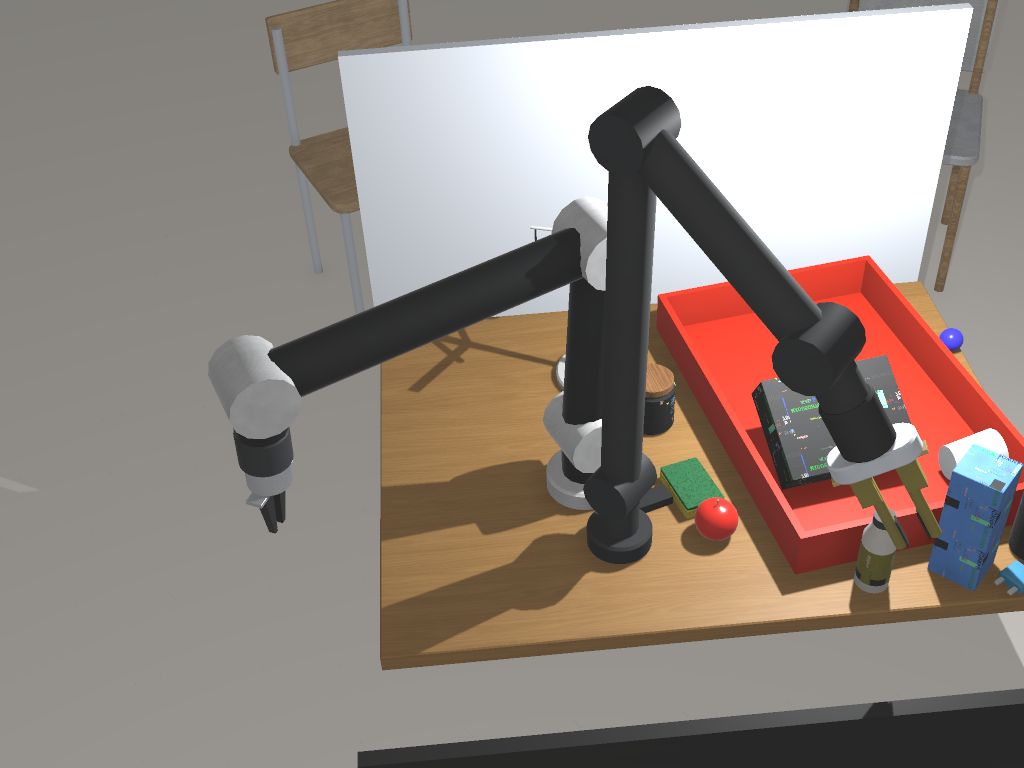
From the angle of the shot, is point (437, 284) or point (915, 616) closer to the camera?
point (437, 284)

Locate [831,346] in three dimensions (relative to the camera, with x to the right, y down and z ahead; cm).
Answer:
(33.6, -3.9, 130.1)

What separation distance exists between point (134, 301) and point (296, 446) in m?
0.917

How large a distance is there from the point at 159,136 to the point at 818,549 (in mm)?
3626

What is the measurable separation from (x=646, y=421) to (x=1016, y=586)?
592mm

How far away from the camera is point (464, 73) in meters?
1.989

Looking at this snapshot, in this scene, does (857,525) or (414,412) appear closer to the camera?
(857,525)

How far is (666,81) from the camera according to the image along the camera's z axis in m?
2.027

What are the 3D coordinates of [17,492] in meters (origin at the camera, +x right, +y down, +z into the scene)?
(-1.294, 0.284, 3.233)

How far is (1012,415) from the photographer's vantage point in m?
3.291

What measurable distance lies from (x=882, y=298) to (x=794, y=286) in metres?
0.919

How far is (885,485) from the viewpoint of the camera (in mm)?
1884

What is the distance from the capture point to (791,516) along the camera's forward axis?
1746 mm

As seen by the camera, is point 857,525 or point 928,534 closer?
point 928,534

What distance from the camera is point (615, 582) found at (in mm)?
1765

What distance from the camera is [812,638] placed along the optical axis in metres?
2.762

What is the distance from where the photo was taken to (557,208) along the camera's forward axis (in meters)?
2.167
